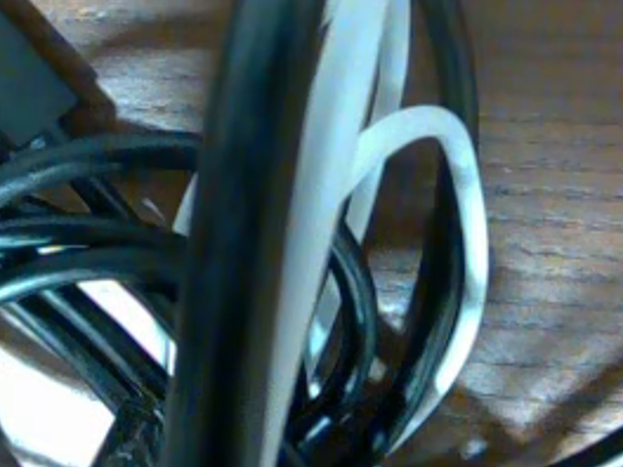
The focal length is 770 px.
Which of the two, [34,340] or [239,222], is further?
[34,340]

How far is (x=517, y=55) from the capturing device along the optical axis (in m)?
0.10

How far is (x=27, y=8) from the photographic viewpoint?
0.10 m

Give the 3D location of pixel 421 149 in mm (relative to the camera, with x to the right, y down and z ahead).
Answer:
(14, -11, 108)

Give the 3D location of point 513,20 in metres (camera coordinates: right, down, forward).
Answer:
(0.025, -0.027, 0.103)

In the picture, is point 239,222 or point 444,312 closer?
point 239,222

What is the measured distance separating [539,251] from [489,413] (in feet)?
0.09

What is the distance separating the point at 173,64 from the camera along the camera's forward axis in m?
0.10

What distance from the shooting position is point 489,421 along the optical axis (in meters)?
0.12

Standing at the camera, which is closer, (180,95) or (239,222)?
(239,222)

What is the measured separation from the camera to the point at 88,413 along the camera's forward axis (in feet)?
0.40

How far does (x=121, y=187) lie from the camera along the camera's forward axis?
111 millimetres

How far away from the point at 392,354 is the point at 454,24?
47 mm

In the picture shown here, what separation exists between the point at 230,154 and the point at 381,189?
5.8 centimetres

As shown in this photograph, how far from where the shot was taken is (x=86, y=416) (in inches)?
4.85

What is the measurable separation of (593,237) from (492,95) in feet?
0.08

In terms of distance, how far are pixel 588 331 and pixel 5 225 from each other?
0.266 ft

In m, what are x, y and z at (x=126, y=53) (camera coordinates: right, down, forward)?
(-0.026, -0.026, 0.105)

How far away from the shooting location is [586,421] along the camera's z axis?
12.0 cm

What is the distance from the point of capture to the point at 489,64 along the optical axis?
0.343ft

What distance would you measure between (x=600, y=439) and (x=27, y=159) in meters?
0.09
